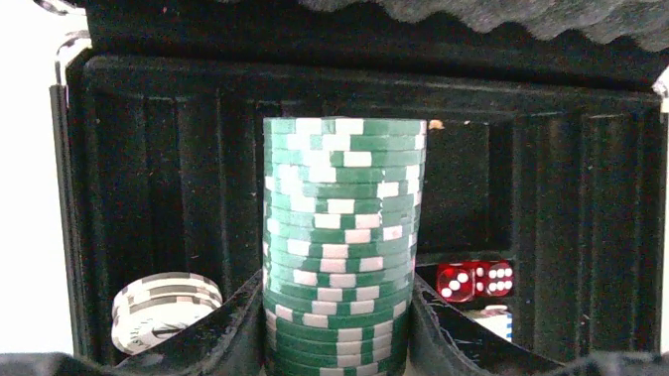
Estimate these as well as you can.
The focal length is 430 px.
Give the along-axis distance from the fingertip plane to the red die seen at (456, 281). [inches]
1.2 in
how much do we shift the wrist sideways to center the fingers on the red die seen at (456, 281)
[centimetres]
Right by 5.6 cm
